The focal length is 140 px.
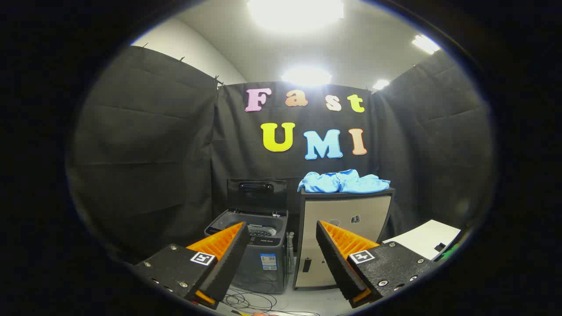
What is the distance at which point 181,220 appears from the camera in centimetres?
74.8

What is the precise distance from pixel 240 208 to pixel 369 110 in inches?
67.54

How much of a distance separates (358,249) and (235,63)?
9.698 feet

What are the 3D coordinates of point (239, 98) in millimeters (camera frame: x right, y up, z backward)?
(-452, 750, -1252)

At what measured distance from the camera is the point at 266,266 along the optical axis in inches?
17.98

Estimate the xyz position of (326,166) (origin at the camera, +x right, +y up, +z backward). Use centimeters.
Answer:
(39.1, -3.4, -131.0)

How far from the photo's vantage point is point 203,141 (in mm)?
1048

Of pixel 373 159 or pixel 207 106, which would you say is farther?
pixel 373 159

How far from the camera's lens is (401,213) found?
90.3 centimetres

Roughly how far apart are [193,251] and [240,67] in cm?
300.8

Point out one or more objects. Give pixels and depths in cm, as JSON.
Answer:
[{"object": "washing machine", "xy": [259, 250], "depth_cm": 44.2}]

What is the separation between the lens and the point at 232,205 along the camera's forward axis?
829mm

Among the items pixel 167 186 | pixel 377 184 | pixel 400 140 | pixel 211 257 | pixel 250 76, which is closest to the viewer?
pixel 211 257

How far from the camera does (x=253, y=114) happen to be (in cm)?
131.5

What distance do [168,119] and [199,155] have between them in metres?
0.44

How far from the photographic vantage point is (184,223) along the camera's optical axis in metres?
0.76

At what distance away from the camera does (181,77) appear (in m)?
0.66

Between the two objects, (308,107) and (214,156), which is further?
(308,107)
